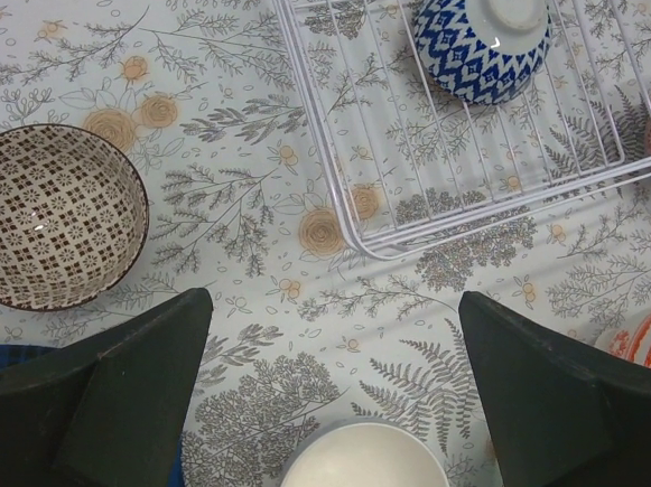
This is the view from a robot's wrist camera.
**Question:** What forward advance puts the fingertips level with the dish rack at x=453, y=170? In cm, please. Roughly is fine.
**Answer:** 21 centimeters.

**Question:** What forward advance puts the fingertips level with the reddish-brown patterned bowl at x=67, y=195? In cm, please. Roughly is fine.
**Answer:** 15 centimeters.

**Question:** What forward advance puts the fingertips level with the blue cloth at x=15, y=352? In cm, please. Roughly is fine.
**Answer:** 5 centimeters.

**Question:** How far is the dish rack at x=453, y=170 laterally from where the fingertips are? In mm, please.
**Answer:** 100 millimeters to the right.

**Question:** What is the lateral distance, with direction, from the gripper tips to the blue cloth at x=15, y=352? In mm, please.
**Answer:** 220 millimeters to the left.

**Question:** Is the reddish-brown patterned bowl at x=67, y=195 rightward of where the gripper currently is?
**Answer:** Nope.

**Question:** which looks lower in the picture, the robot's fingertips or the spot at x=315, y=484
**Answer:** The spot at x=315, y=484.

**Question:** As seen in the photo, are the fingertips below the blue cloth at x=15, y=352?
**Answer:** Nope.

